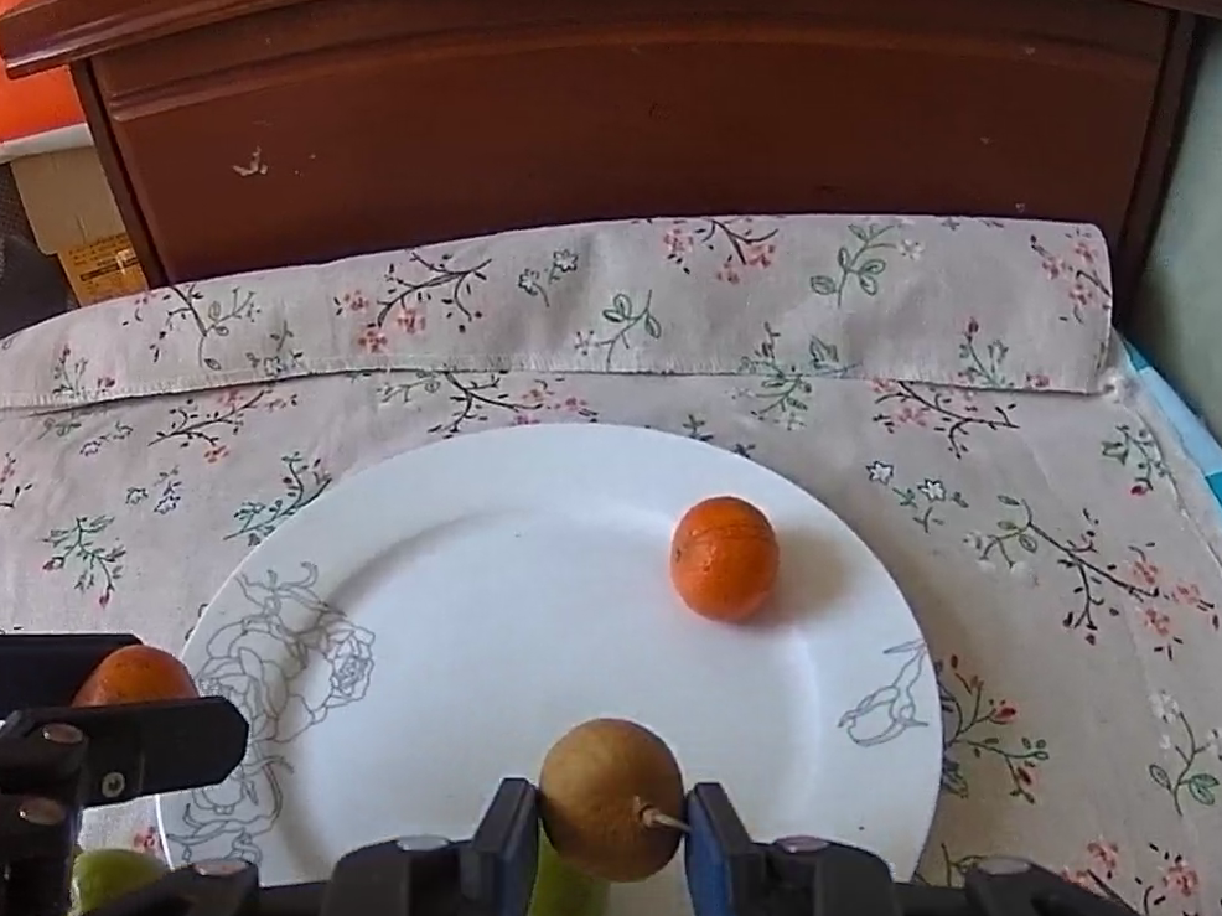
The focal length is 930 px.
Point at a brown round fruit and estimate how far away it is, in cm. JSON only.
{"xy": [607, 779], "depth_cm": 13.9}
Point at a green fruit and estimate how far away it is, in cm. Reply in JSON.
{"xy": [567, 901], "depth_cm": 18.4}
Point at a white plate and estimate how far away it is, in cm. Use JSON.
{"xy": [470, 599], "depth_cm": 26.8}
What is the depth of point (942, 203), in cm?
33.8
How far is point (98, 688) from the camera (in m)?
0.172
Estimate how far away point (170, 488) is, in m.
0.319
